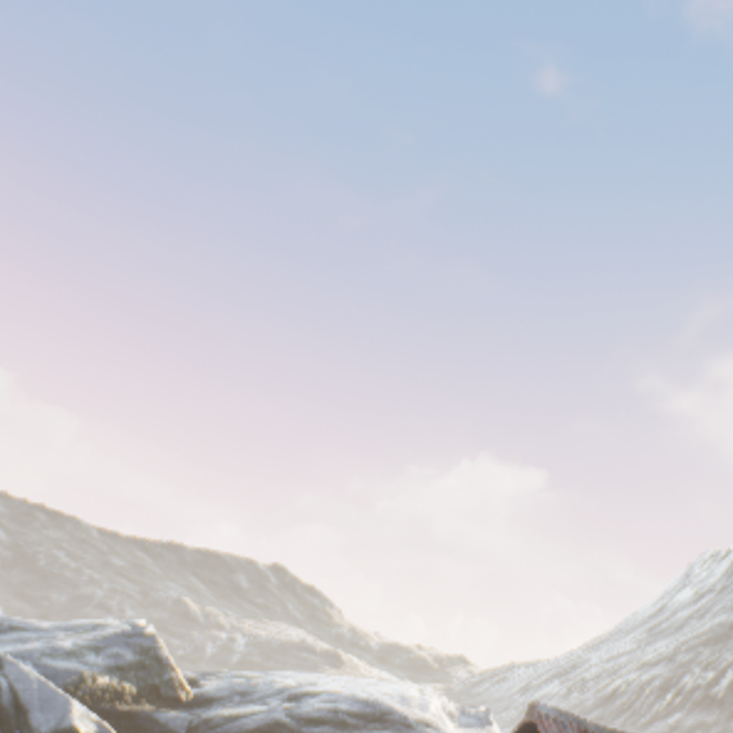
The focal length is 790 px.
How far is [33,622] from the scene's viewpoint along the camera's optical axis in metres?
32.4

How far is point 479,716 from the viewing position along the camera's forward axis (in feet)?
110

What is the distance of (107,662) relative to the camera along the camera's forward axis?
29.4 m

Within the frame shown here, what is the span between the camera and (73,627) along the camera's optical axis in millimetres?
32211

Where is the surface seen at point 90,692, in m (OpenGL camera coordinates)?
(-8.78, -10.89, -28.30)

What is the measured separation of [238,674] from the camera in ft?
122

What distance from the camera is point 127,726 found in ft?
92.6

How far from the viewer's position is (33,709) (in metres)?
23.0

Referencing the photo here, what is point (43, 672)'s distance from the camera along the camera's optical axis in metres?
27.1

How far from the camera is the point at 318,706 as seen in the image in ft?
99.5
